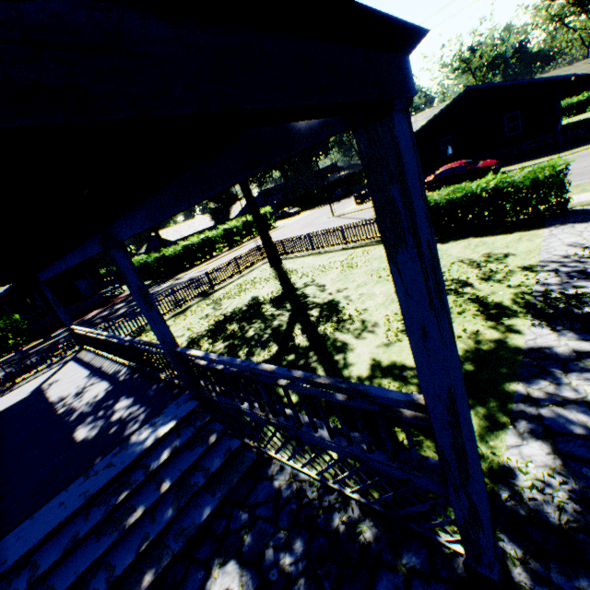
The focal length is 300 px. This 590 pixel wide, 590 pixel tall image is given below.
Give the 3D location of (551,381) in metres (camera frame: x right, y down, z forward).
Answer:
(3.98, 1.34, 4.57)

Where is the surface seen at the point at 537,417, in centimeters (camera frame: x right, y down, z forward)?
(340, 171, 413)

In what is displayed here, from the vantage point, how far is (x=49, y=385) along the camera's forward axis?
386 inches

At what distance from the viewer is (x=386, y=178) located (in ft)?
5.48

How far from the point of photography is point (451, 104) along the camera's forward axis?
25.9 meters

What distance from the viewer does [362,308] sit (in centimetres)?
921

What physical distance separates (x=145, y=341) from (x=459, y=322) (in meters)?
7.22

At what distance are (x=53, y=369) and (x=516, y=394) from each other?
1474cm

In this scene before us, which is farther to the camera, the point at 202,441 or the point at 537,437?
the point at 202,441

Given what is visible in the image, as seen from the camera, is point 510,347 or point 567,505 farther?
point 510,347

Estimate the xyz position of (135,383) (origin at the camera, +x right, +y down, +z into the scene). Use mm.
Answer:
(-4030, 2255, 7477)

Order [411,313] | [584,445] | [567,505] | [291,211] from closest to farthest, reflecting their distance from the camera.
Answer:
[411,313], [567,505], [584,445], [291,211]

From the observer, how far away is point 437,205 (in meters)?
12.5

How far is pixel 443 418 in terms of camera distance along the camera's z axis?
223cm

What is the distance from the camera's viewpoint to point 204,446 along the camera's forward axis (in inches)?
194

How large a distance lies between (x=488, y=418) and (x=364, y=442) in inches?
96.3

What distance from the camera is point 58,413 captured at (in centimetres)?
749

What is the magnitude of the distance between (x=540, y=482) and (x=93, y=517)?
5.77 m

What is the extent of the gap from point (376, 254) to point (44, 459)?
12.9 m

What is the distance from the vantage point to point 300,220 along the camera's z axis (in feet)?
134

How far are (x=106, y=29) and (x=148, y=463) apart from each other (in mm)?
5627

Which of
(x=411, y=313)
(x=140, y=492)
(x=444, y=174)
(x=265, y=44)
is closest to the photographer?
(x=265, y=44)
